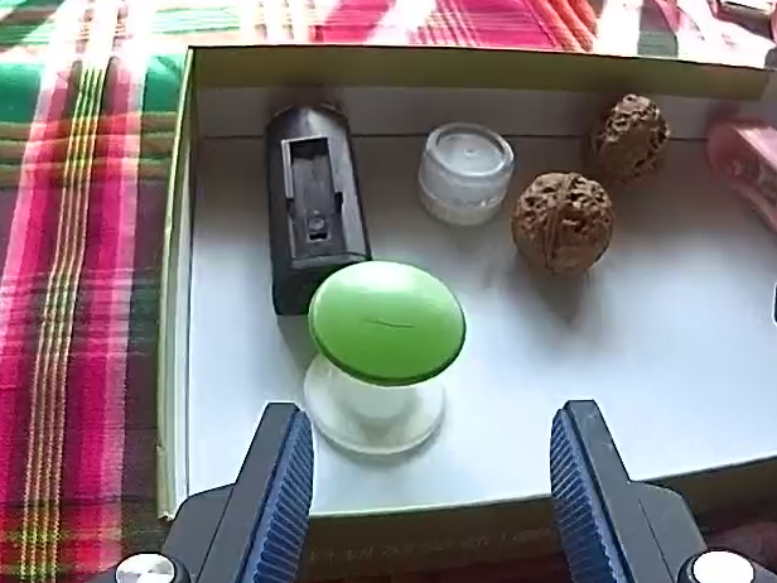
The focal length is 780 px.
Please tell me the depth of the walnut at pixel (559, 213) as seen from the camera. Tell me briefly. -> Looks like 20.7 cm.
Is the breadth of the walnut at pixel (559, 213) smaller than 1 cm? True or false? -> False
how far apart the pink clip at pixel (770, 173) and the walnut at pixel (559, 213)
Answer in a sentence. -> I'd say 8.9 cm.
